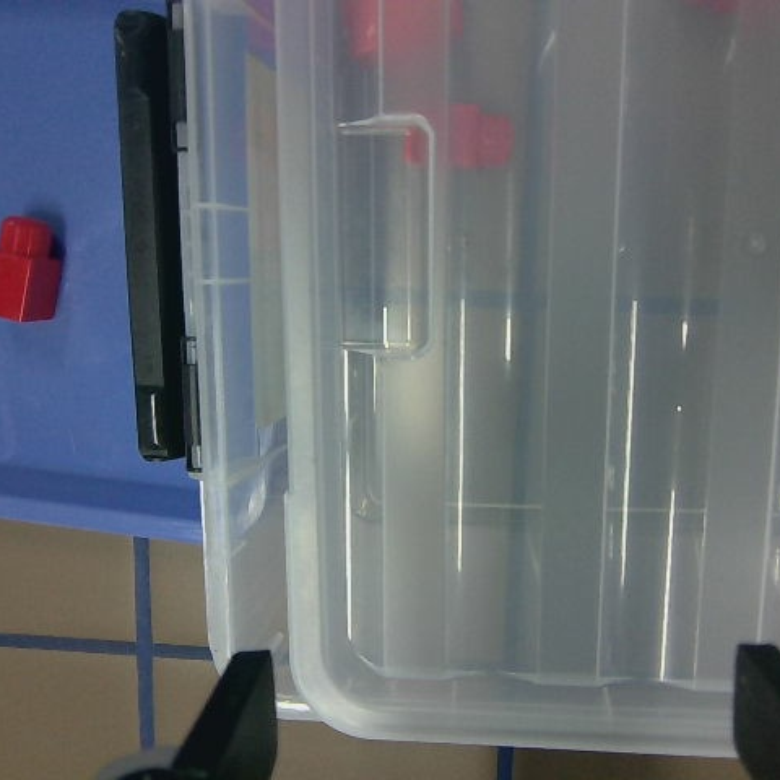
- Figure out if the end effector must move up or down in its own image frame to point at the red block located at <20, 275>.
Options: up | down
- up
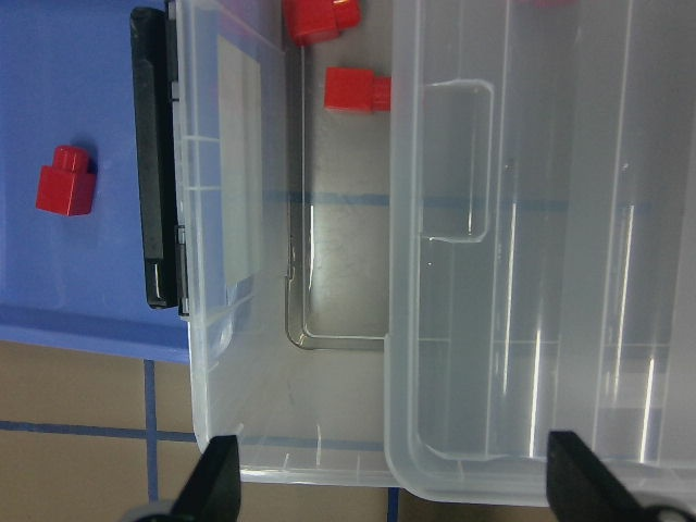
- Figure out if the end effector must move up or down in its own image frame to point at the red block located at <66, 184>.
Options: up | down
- up
